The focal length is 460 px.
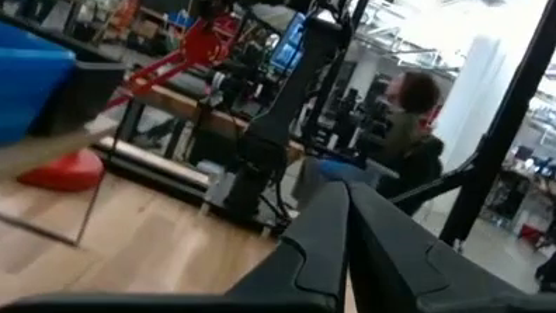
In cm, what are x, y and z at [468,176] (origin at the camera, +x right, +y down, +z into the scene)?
(33.2, 3.4, 77.3)

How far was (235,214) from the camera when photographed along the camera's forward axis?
30.84 inches

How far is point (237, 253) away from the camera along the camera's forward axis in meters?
0.683

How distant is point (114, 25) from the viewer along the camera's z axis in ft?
16.688

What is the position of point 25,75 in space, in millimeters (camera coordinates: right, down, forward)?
(-164, -54, 305)

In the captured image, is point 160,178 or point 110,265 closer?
point 110,265

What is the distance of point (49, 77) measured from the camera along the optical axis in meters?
0.338

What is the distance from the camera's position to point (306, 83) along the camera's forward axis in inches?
28.78

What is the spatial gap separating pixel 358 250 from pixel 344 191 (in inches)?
0.61

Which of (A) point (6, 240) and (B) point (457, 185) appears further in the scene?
(B) point (457, 185)

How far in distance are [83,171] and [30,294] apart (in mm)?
273

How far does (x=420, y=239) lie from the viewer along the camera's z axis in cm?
7.4

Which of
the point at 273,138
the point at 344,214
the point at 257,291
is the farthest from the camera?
the point at 273,138

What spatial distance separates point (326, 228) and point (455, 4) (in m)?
5.446

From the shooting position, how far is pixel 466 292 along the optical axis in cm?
5.8

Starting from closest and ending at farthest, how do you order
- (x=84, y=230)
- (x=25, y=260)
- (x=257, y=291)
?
(x=257, y=291), (x=25, y=260), (x=84, y=230)

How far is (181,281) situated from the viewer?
55.4 cm

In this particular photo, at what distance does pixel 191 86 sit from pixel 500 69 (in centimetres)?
355.4

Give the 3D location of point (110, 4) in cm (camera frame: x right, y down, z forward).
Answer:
(-183.5, -167.1, 502.1)

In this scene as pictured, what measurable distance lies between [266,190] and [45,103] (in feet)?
1.554

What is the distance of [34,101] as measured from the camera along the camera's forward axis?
1.103 ft

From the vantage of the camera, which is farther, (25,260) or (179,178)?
(179,178)

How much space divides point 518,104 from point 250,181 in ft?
1.564
